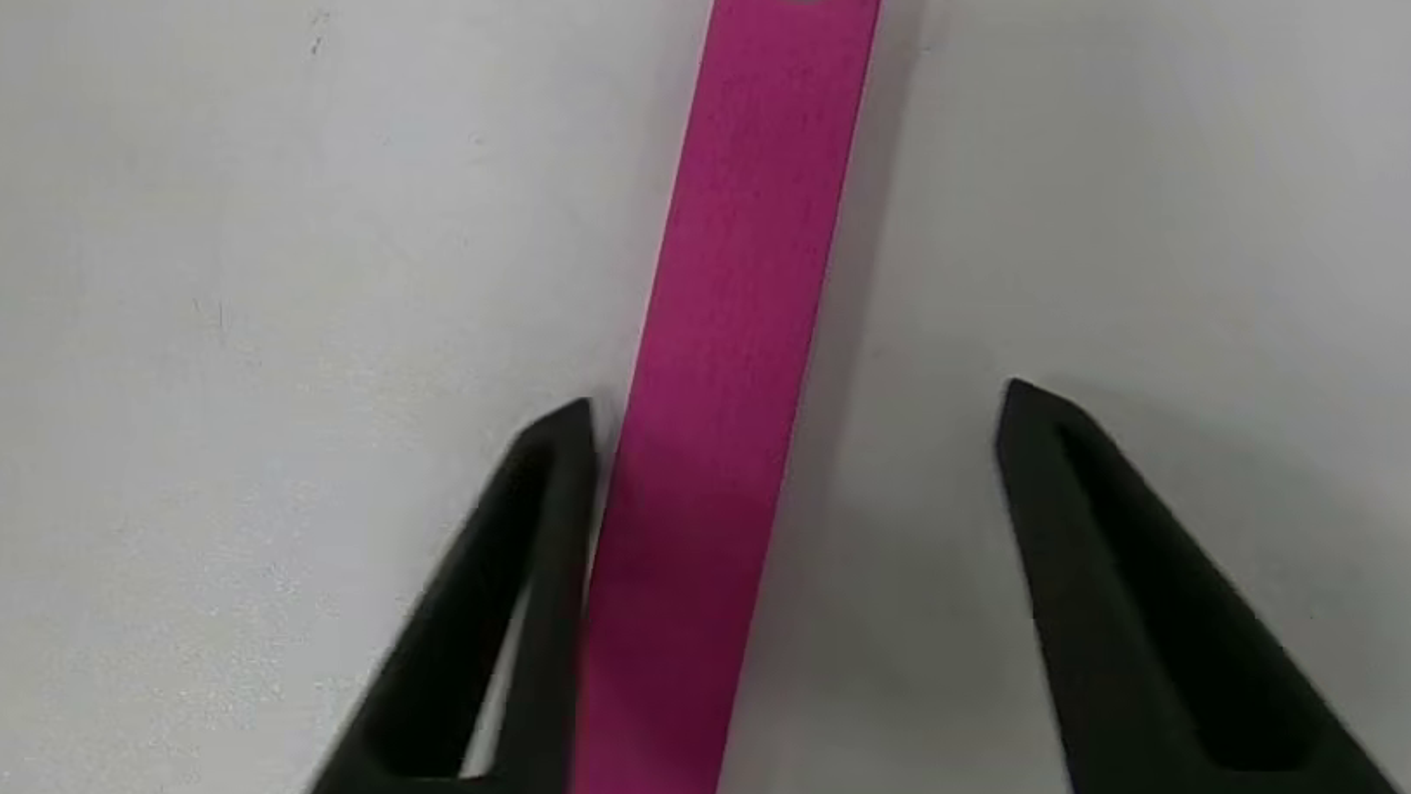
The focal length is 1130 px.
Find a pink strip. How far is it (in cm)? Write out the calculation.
Pixel: (704, 442)
Edge pixels: (628, 411), (787, 444)
Span in pixels = sqrt((787 - 628)^2 + (444 - 411)^2) = 162 px
Physical span ≈ 1.8 cm
Distance from the camera = focal length * physical span / span in pixels = 1130 * 1.8 / 162 = 12.6 cm
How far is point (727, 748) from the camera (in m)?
0.126
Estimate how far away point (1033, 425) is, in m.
0.126
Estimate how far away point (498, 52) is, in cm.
13.4
